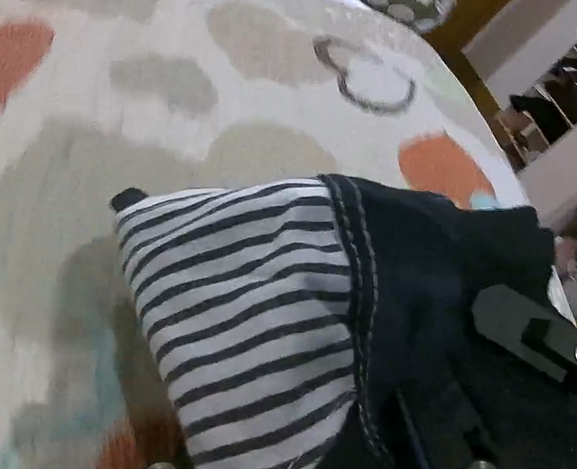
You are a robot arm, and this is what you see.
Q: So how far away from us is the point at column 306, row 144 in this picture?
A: 26.0 centimetres
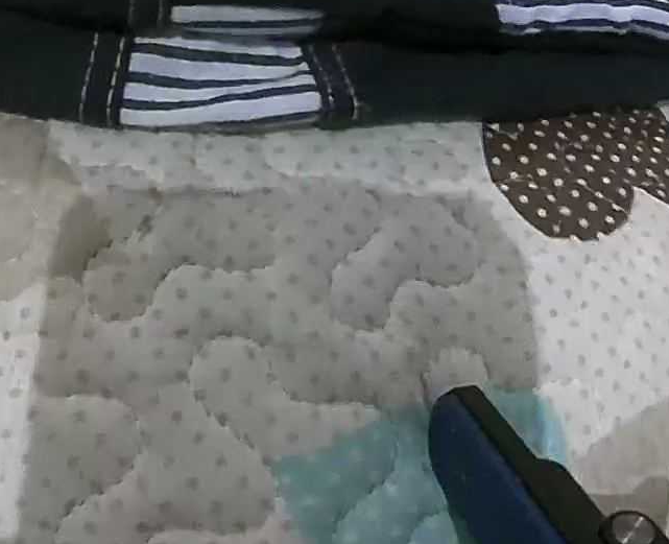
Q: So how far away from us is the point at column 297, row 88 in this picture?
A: 12.9 centimetres
